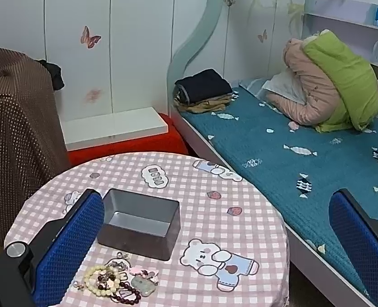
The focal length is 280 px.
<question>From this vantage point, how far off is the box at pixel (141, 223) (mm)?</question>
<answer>About 549 millimeters.</answer>
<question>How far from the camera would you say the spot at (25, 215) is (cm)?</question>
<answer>Its depth is about 53.8 centimeters.</answer>
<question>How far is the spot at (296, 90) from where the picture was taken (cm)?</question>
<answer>Maybe 156.6 centimeters.</answer>
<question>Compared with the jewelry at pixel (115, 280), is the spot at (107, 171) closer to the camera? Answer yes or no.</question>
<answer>No</answer>
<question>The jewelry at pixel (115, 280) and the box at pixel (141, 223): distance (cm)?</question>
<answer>That's roughly 15.1 centimeters.</answer>
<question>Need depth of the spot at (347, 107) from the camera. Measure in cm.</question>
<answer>The depth is 134.8 centimeters.</answer>
